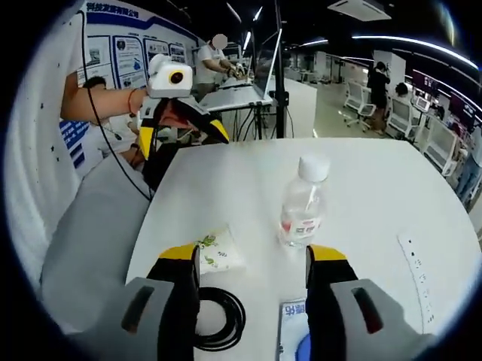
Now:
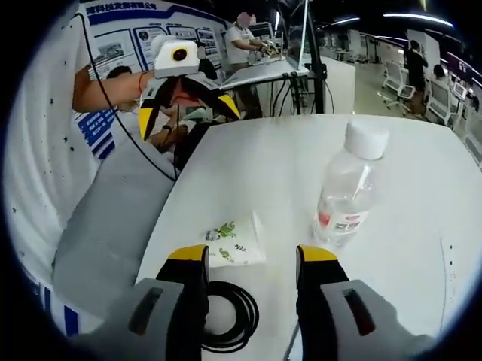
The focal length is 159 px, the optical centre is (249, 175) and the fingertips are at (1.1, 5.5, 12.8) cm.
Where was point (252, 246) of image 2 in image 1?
[233, 252]
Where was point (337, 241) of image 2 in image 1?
[300, 243]
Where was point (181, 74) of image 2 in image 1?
[175, 97]
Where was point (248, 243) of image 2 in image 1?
[228, 250]
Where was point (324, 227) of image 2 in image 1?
[288, 232]
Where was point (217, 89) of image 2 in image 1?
[207, 114]
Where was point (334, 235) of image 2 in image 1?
[296, 238]
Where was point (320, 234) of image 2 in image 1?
[284, 239]
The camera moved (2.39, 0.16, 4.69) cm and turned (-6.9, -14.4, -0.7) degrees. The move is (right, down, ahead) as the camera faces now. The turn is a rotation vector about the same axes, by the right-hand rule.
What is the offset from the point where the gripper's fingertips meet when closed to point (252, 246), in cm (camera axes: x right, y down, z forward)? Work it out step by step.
In image 1: (233, 252)
Lens distortion: too large to triangulate
Depth by eye ≈ 16.6 cm
Right of the camera ≈ 0.3 cm
Down from the camera ≈ 8.0 cm
Offset = (right, down, depth) - fingertips = (0.3, 8.0, 16.6) - (1.1, 5.5, 12.8) = (-0.8, 2.5, 3.8) cm
Is that point where the fingertips would close? no
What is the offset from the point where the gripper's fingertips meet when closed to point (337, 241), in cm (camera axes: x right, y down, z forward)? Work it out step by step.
In image 1: (300, 243)
Lens distortion: too large to triangulate
Depth by eye ≈ 14.9 cm
Right of the camera ≈ 9.9 cm
Down from the camera ≈ 7.5 cm
Offset = (right, down, depth) - fingertips = (9.9, 7.5, 14.9) - (1.1, 5.5, 12.8) = (8.8, 2.0, 2.1) cm
Is that point where the fingertips would close? no
